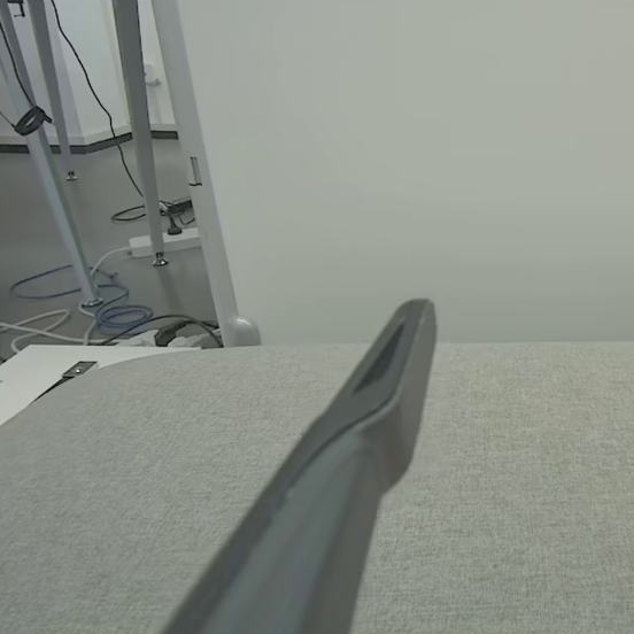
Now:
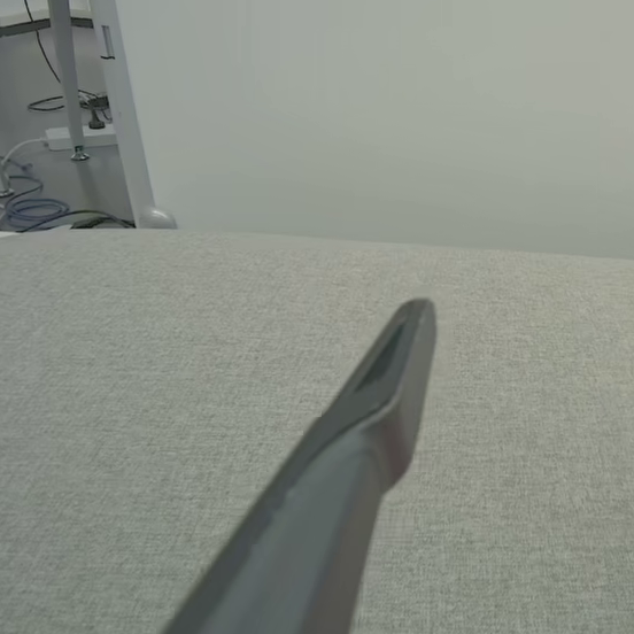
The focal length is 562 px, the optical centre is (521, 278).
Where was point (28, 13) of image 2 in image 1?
[111, 130]
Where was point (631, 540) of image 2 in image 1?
out of view
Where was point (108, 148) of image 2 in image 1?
[185, 252]
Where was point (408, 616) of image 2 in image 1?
out of view
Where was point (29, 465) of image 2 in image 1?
[162, 607]
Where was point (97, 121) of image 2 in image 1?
[174, 227]
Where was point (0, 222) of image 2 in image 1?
[91, 330]
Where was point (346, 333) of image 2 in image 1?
[438, 449]
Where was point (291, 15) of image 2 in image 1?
[358, 134]
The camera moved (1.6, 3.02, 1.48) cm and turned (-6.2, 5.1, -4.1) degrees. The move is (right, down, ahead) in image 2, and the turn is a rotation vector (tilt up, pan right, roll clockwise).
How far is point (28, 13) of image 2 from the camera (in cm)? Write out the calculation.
In image 1: (111, 130)
Lens distortion: too large to triangulate
Estimated depth ≈ 227.2 cm
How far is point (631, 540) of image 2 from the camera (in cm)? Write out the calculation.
In image 1: out of view, so can't triangulate
Estimated depth ≈ 23.6 cm
